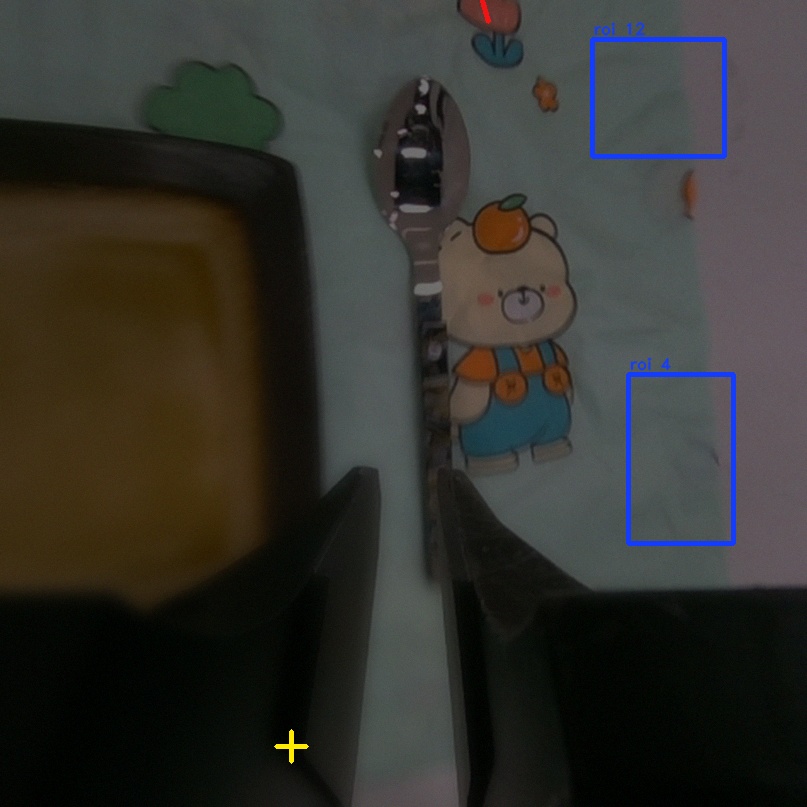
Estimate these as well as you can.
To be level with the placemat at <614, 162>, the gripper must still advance 0.209 meters.
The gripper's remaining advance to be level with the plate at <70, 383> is 0.081 meters.
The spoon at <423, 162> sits 0.167 meters from the gripper's fingertips.
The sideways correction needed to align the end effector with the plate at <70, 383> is 0.128 meters to the left.
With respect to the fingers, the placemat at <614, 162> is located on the right.
